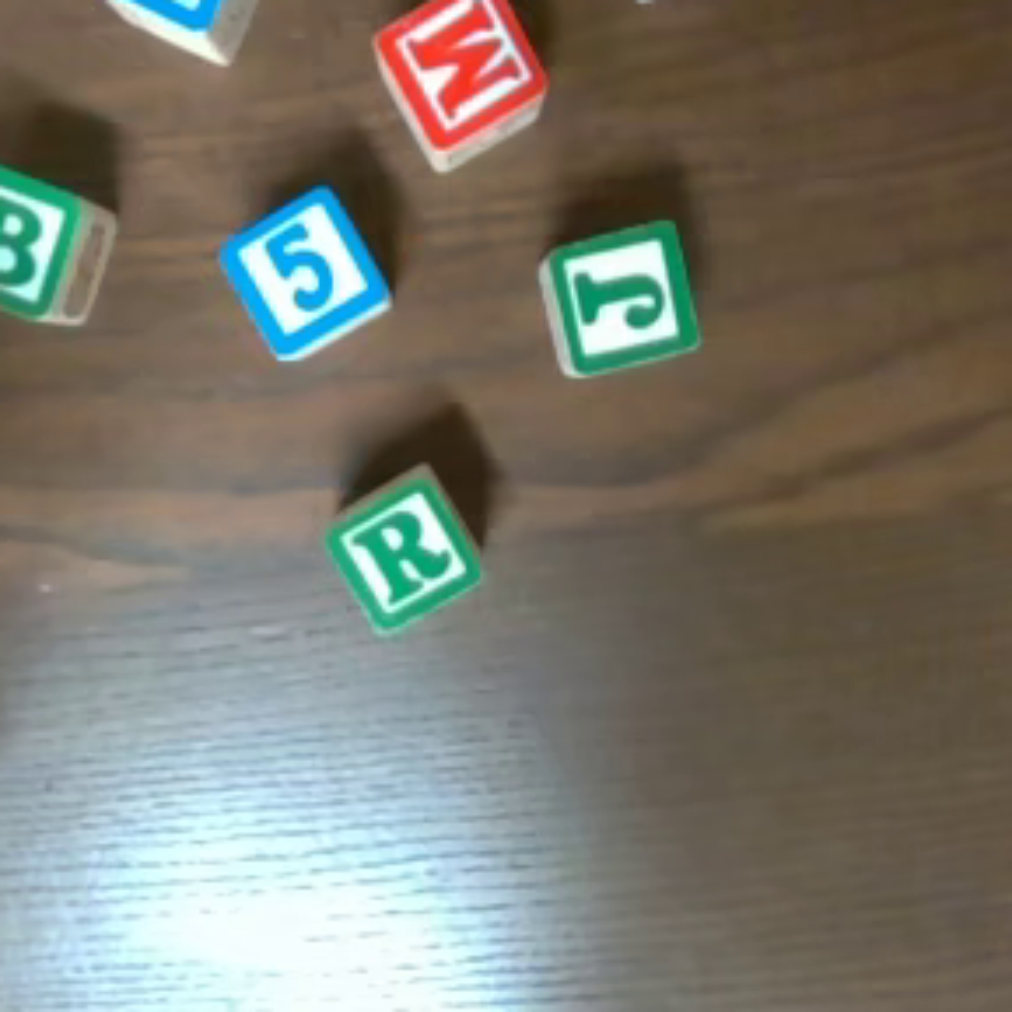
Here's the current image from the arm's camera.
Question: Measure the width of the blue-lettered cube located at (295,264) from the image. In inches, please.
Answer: ~1.2 in

